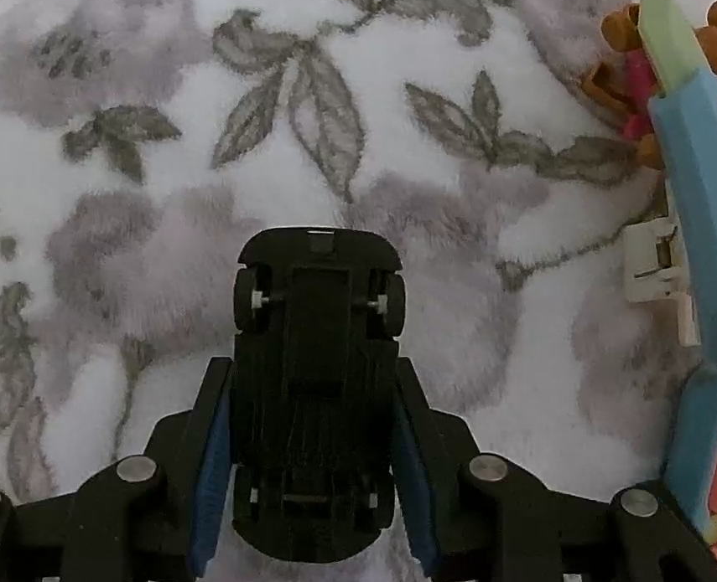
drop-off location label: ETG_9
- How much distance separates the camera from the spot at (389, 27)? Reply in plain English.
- The depth of the spot at (389, 27) is 5.5 inches.
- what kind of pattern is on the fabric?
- flowers and leaves
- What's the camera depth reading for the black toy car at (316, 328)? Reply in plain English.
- Looking through the camera, the black toy car at (316, 328) is about 4.0 inches away.
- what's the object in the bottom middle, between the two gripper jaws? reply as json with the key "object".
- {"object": "upside-down black toy car"}
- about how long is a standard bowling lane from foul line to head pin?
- about 60 feet
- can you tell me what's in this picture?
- a black gripper with blue pads is holding an upside-down black toy car over a fuzzy floral blanket, with some colourful plastic toy parts off to the right.
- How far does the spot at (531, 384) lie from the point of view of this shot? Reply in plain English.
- The range from the camera to the spot at (531, 384) is 5.3 inches.
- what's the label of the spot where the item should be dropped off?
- ETG_9
